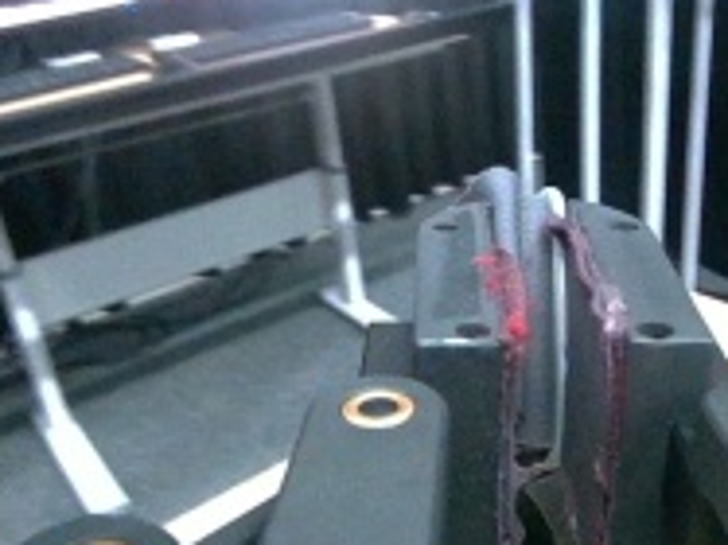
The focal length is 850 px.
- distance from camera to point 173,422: 6.2 feet.
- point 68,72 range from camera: 5.1 feet.
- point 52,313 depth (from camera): 5.9 feet.
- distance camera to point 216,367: 6.8 feet.
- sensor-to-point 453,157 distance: 9.3 feet.
